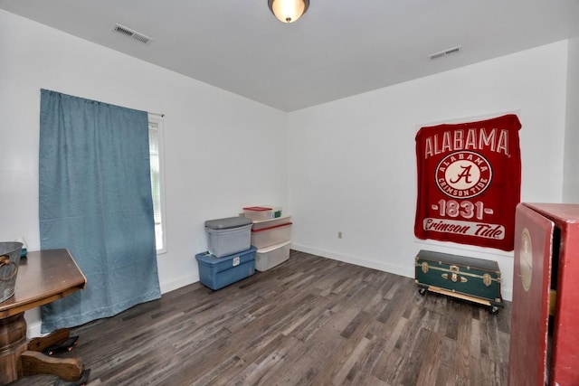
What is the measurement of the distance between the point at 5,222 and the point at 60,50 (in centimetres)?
152

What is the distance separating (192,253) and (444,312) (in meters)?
2.93

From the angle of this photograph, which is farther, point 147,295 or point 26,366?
point 147,295

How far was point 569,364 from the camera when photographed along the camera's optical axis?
442 mm

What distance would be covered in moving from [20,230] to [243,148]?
98.0 inches

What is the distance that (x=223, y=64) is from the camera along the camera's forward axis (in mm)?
2596

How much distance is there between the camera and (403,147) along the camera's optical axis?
314 cm

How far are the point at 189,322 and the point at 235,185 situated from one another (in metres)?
1.88

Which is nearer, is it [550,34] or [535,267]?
[535,267]

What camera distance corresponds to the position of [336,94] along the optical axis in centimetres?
351

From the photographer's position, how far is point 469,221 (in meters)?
2.69

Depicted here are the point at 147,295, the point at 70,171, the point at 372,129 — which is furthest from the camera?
the point at 372,129

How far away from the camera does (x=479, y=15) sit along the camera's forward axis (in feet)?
5.98

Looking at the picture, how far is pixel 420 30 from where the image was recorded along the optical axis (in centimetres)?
201

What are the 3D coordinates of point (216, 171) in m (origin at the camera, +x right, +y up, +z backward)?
(-1.03, 0.31, -3.24)

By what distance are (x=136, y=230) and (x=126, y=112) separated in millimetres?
1230

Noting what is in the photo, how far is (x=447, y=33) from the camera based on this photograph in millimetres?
2059

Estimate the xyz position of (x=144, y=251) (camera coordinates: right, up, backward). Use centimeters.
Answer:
(-158, -64, -250)

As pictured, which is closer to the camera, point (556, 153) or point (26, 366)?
point (26, 366)

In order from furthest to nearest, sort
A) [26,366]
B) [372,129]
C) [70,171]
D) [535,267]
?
[372,129], [70,171], [26,366], [535,267]

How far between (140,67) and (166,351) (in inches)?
109

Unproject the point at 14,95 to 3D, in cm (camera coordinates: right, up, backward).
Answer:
(-220, 78, -183)

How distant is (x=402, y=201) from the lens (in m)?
3.17
